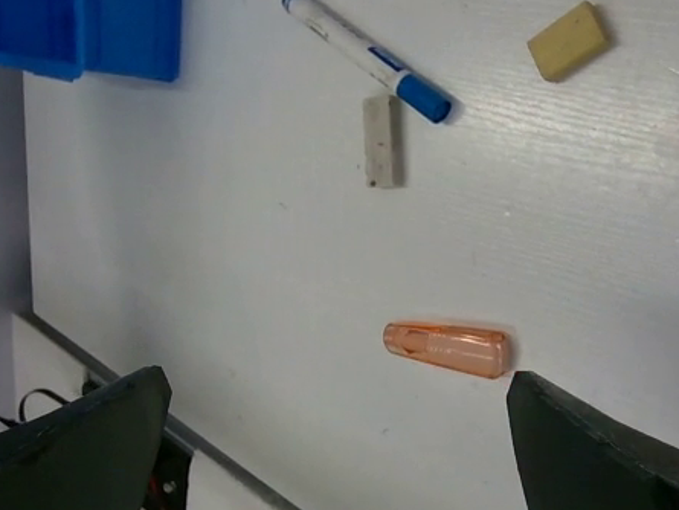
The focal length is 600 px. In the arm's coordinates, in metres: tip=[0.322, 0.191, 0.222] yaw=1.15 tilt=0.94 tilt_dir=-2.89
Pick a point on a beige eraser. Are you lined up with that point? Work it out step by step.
Beige eraser: at (574, 38)
Where the gripper would land, going straight down: (609, 287)
Error right in the image ≈ -0.020 m
Error up in the image ≈ 0.117 m
Image right, in the arm's axes = (cos(yaw), sin(yaw)) = (cos(1.15), sin(1.15)) = (0.408, 0.913)
Image up, in the arm's axes = (-sin(yaw), cos(yaw)) = (-0.913, 0.408)
Move = error right × image right + error up × image up = -0.020 × (0.408, 0.913) + 0.117 × (-0.913, 0.408) = (-0.115, 0.029) m
Target = tip + move = (0.322, 0.191) + (-0.115, 0.029) = (0.207, 0.220) m
Length of the move = √((-0.115)² + 0.029²) = 0.119 m
Lined up (within 0.02 m)? 0.119 ≥ 0.02, so no
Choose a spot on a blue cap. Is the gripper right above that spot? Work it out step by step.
Blue cap: at (414, 89)
Where the gripper would land, going straight down: (609, 287)
Error right in the image ≈ -0.110 m
Error up in the image ≈ 0.103 m
Image right, in the arm's axes = (cos(yaw), sin(yaw)) = (cos(1.15), sin(1.15)) = (0.408, 0.913)
Image up, in the arm's axes = (-sin(yaw), cos(yaw)) = (-0.913, 0.408)
Move = error right × image right + error up × image up = -0.110 × (0.408, 0.913) + 0.103 × (-0.913, 0.408) = (-0.139, -0.058) m
Target = tip + move = (0.322, 0.191) + (-0.139, -0.058) = (0.183, 0.133) m
Length of the move = √((-0.139)² + (-0.058)²) = 0.151 m
Lined up (within 0.02 m)? 0.151 ≥ 0.02, so no
